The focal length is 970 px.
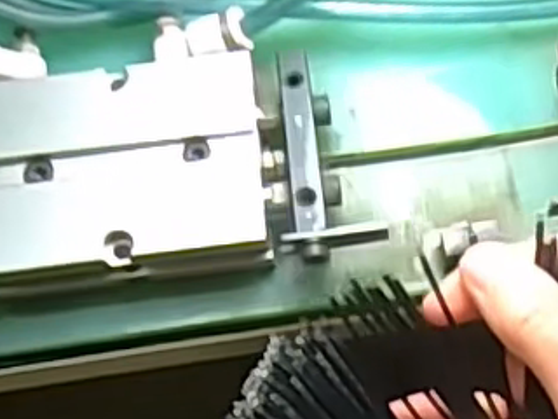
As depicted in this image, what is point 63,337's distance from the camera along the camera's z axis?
27.0cm

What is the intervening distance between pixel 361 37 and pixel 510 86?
46 millimetres

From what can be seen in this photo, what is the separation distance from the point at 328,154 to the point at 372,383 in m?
0.065

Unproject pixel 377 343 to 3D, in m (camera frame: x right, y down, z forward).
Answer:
(0.027, 0.036, 0.257)

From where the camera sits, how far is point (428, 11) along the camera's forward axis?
0.282 metres

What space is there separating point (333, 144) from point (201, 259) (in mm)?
49

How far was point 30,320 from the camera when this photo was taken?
0.269 metres

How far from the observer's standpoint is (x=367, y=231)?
246 mm

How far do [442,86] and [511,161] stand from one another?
3.2 centimetres

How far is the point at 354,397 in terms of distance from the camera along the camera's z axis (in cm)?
25.5

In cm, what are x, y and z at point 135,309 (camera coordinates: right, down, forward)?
(-3.7, 2.7, 26.7)

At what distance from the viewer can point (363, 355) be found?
25.7cm

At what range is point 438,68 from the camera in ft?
0.920

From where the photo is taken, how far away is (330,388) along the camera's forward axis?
0.835 ft

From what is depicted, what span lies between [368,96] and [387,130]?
11 millimetres

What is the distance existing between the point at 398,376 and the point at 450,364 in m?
0.015

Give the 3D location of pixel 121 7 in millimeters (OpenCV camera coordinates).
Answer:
(-43, -56, 278)

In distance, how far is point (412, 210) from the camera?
10.37 inches

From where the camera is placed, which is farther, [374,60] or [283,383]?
[374,60]
